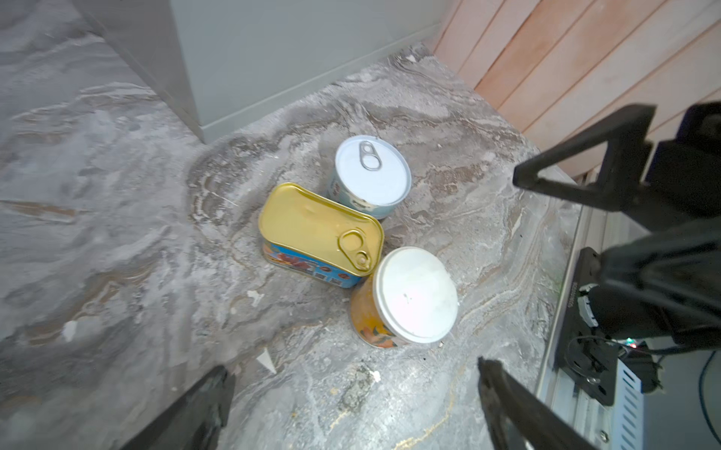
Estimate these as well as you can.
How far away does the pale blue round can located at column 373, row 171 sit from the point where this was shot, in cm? approximately 23.6 cm
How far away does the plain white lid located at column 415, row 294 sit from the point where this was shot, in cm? approximately 18.0 cm
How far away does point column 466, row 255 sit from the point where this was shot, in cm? approximately 31.1 cm
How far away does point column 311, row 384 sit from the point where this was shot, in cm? approximately 20.3 cm
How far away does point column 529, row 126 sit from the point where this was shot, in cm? approximately 53.4 cm
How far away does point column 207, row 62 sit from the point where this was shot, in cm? approximately 20.4 cm
